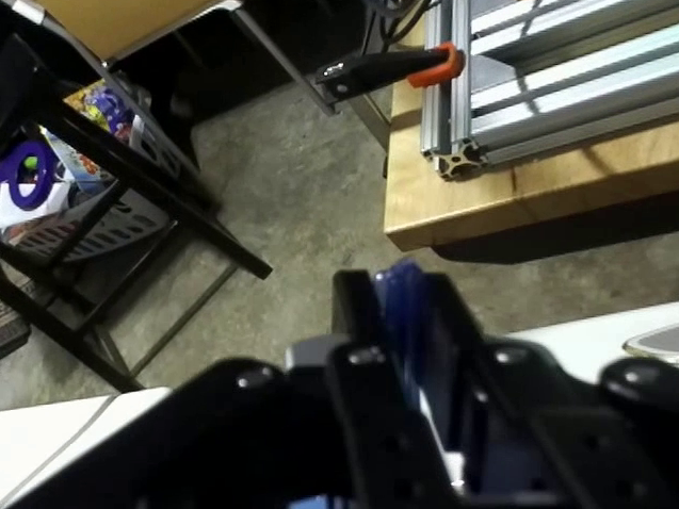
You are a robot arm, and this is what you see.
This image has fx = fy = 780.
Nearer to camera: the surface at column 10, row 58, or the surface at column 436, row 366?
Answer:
The surface at column 436, row 366
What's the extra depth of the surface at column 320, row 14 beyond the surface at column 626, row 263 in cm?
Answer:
99 centimetres
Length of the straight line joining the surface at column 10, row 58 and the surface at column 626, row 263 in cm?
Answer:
139 centimetres
